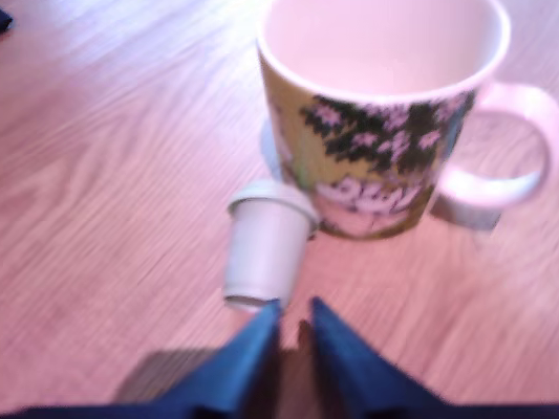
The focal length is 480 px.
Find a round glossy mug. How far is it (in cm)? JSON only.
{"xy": [382, 51], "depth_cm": 20.3}
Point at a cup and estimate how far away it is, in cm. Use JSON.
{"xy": [275, 217], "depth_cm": 17.2}
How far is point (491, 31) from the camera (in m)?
0.16
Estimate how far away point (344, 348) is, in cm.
9.9
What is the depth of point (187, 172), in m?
0.23
